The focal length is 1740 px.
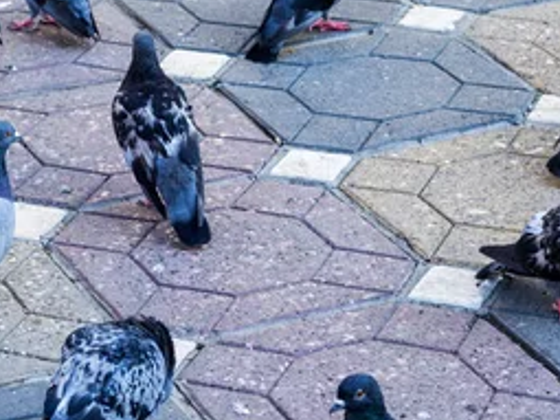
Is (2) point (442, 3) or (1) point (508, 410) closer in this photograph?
(1) point (508, 410)

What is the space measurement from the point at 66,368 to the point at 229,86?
2529mm

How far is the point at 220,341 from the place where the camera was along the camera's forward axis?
540 cm

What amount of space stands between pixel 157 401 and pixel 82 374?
23cm

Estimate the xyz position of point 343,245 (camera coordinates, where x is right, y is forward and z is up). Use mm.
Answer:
(217, 5922, -120)

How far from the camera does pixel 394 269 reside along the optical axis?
578 cm

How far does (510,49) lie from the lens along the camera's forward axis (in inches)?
286

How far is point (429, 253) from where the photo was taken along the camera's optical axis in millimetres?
5870

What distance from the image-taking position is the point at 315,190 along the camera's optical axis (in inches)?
247

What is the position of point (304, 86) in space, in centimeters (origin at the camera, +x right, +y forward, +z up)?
(10, 700, 49)

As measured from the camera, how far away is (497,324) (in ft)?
18.1

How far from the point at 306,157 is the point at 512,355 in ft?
4.72

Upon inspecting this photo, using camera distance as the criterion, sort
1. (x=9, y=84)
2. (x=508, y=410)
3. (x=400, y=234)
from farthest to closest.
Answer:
1. (x=9, y=84)
2. (x=400, y=234)
3. (x=508, y=410)

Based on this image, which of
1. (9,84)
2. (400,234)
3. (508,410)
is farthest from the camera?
(9,84)

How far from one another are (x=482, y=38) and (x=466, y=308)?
2095mm

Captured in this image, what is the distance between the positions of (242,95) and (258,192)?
79cm

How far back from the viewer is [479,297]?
562cm

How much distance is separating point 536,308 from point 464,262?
348 mm

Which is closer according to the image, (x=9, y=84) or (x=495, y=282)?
(x=495, y=282)

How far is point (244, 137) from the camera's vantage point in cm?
663

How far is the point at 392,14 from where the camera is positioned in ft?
24.9

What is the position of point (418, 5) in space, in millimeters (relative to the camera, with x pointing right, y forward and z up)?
(609, 7669, 898)

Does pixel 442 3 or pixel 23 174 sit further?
pixel 442 3
